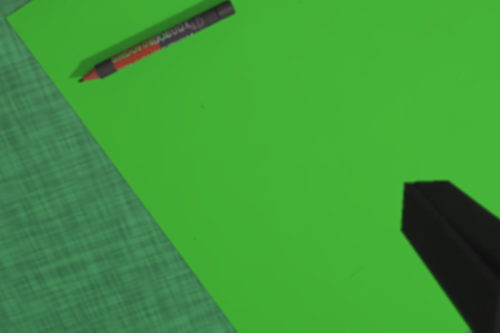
the pen horizontal side vs hand: Left.
the point at (x=270, y=35) lateral side relative to the gripper: Right.
the pen approach depth from fingertips: 28 cm.
the point at (x=158, y=128) separation from fingertips: 31 cm.
